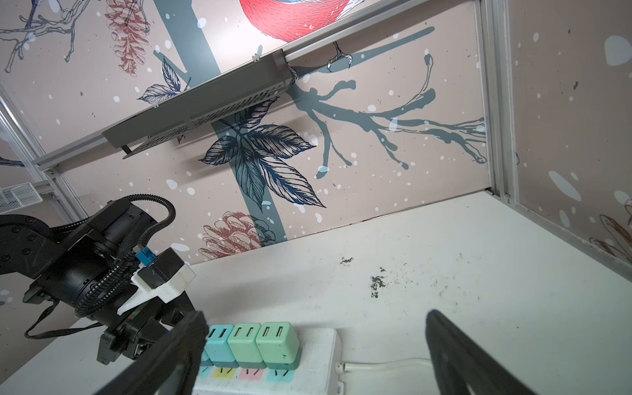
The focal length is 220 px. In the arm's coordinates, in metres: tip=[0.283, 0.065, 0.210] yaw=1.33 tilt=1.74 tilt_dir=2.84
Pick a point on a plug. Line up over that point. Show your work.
Plug: pixel (277, 340)
Where the gripper would land: below the image
Error right in the image ≈ -0.081 m
Error up in the image ≈ 0.119 m
Image right, in the arm's axes = (cos(yaw), sin(yaw)) = (cos(1.33), sin(1.33)) = (0.238, 0.971)
Image up, in the arm's axes = (-sin(yaw), cos(yaw)) = (-0.971, 0.238)
Move = error right · image right + error up · image up = -0.081 · (0.238, 0.971) + 0.119 · (-0.971, 0.238) = (-0.135, -0.050) m
Target = tip + move = (0.283, 0.065) + (-0.135, -0.050) = (0.148, 0.015) m
Distance to move = √((-0.135)² + (-0.050)²) = 0.144 m
Lined up to begin with (within 0.02 m)? 0.144 ≥ 0.02, so no
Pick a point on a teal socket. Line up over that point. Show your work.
Teal socket: pixel (242, 343)
Where the gripper would land: below the image
Error right in the image ≈ -0.126 m
Error up in the image ≈ 0.127 m
Image right, in the arm's axes = (cos(yaw), sin(yaw)) = (cos(1.33), sin(1.33)) = (0.238, 0.971)
Image up, in the arm's axes = (-sin(yaw), cos(yaw)) = (-0.971, 0.238)
Move = error right · image right + error up · image up = -0.126 · (0.238, 0.971) + 0.127 · (-0.971, 0.238) = (-0.153, -0.092) m
Target = tip + move = (0.283, 0.065) + (-0.153, -0.092) = (0.130, -0.027) m
Distance to move = √((-0.153)² + (-0.092)²) = 0.179 m
Lined up to begin with (within 0.02 m)? 0.179 ≥ 0.02, so no
